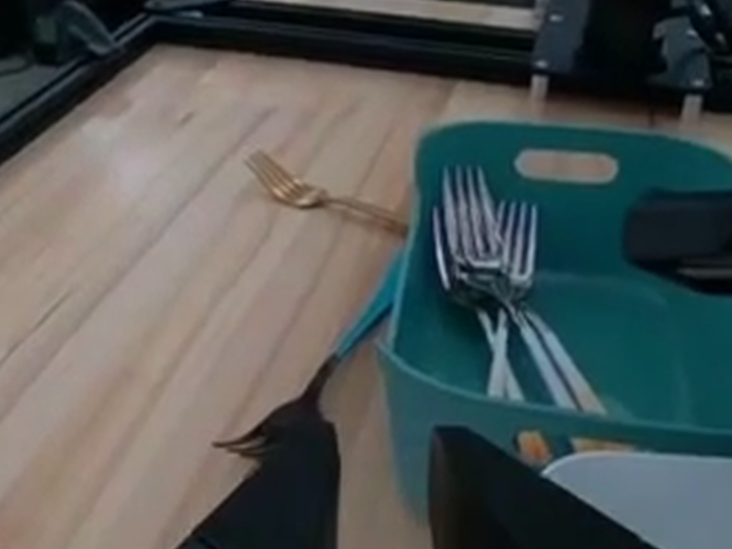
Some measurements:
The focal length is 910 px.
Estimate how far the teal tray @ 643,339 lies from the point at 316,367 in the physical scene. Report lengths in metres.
Just about 0.15 m.

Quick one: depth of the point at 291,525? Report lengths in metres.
Around 0.08 m.

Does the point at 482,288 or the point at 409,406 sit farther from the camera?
Looks like the point at 482,288.

